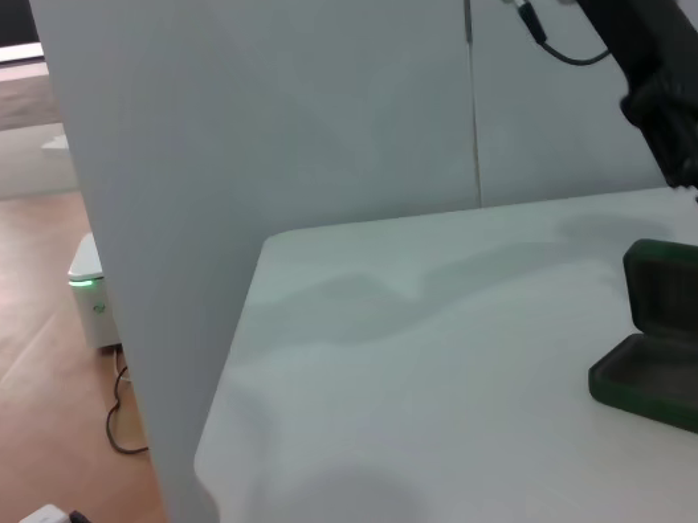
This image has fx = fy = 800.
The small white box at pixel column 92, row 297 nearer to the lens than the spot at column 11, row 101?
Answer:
yep
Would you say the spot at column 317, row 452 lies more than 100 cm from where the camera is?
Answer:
nope
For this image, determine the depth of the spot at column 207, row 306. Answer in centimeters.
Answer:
The camera is 89.3 cm from the spot at column 207, row 306.
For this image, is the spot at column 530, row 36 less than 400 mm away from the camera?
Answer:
nope
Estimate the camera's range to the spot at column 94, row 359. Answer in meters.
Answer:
Close to 2.212 m.
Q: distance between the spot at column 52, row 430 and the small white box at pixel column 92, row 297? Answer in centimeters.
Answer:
Close to 39.8 cm.
